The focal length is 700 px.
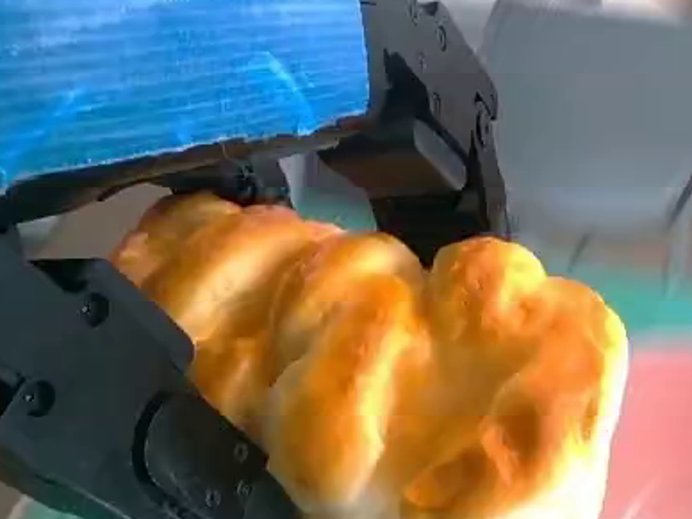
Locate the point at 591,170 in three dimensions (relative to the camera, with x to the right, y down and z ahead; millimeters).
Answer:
(310, -113, 871)

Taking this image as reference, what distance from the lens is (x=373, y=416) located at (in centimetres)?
10.3

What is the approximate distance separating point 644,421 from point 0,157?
31.7 cm

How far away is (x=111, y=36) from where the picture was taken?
6.4cm

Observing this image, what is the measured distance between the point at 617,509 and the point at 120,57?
32.1 centimetres

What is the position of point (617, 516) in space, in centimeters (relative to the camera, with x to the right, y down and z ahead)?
(12.5, 11.8, 31.7)

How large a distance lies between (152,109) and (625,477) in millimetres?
313

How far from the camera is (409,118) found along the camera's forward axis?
4.51 inches

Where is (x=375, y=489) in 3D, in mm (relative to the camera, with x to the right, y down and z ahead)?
(4, 34, 103)

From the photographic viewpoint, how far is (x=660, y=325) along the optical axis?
52.0 cm

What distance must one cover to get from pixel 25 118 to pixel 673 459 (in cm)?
33.7

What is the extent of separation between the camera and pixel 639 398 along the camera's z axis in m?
0.31

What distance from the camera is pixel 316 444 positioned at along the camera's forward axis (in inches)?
4.02

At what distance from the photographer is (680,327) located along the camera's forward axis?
1.707 ft

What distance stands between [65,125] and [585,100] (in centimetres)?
82.8

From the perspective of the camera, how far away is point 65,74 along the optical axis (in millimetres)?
62

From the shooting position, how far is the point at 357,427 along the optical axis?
0.337 ft
